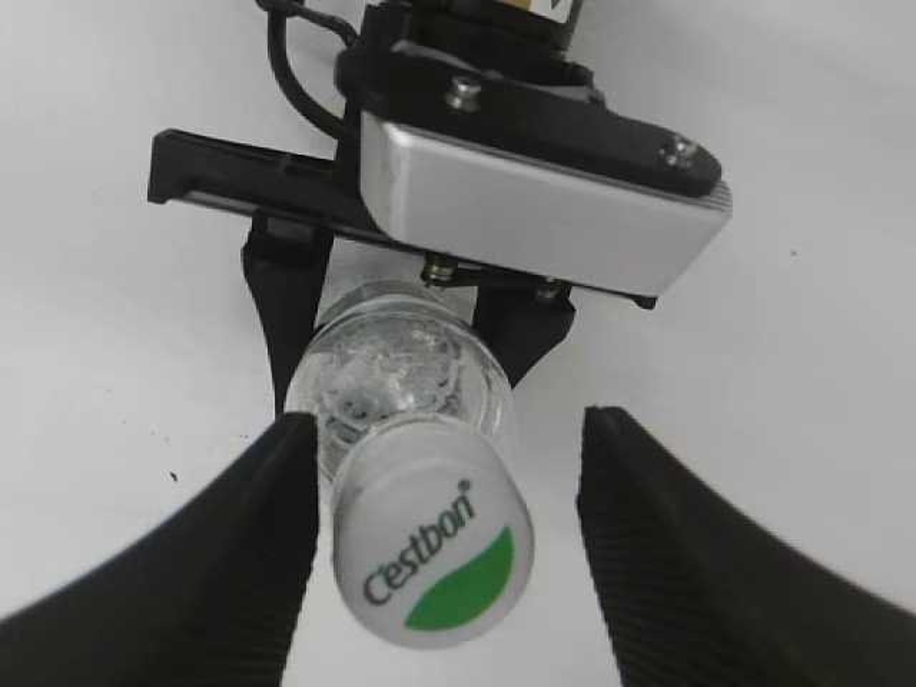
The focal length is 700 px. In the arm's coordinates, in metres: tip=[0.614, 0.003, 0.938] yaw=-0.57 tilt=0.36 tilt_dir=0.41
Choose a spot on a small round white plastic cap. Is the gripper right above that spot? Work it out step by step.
Small round white plastic cap: at (434, 536)
Where the gripper would land: (454, 464)
Gap right in the image ≈ -0.006 m
Gap up in the image ≈ -0.007 m
Image right, in the arm's axes = (cos(yaw), sin(yaw)) = (cos(-0.57), sin(-0.57)) = (0.842, -0.540)
Image up, in the arm's axes = (-sin(yaw), cos(yaw)) = (0.540, 0.842)
Move = gap right * image right + gap up * image up = -0.006 * (0.842, -0.540) + (-0.007) * (0.540, 0.842) = (-0.009, -0.003) m
Goal = tip + move = (0.614, 0.003) + (-0.009, -0.003) = (0.605, 0.000) m
Length of the move = sqrt((-0.009)^2 + (-0.003)^2) = 0.009 m
Lined up (within 0.02 m)? 0.009 < 0.02, so yes
